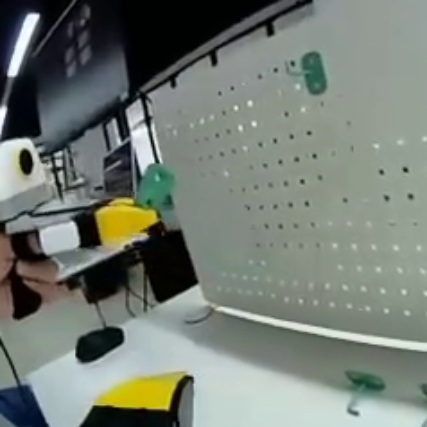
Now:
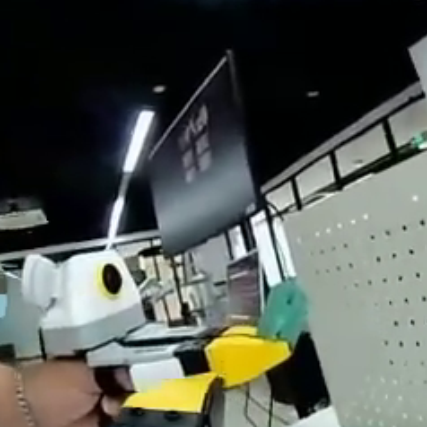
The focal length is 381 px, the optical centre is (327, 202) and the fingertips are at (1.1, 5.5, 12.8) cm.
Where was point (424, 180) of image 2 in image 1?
[271, 63]
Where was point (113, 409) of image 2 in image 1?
[25, 274]
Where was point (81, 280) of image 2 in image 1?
[3, 163]
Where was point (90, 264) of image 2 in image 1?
[9, 150]
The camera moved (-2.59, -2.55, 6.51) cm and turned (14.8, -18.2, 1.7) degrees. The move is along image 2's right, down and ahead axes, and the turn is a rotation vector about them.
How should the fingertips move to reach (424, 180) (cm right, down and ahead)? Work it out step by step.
Match in image 1: (271, 63)
Lens distortion: too large to triangulate
Estimated depth ≈ 36.4 cm
Right of the camera ≈ 9.5 cm
Down from the camera ≈ -2.2 cm
From the fingertips = (right, down, depth) − fingertips = (9.5, -2.2, 36.4) − (1.1, 5.5, 12.8) = (8.4, -7.7, 23.6) cm
Between the fingers? no
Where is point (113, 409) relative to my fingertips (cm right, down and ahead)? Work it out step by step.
Match in image 1: (25, 274)
Lens distortion: too large to triangulate
Estimated depth ≈ 19.9 cm
Right of the camera ≈ -14.4 cm
Down from the camera ≈ 14.0 cm
From the fingertips = (right, down, depth) − fingertips = (-14.4, 14.0, 19.9) − (1.1, 5.5, 12.8) = (-15.5, 8.5, 7.1) cm
Between the fingers? no
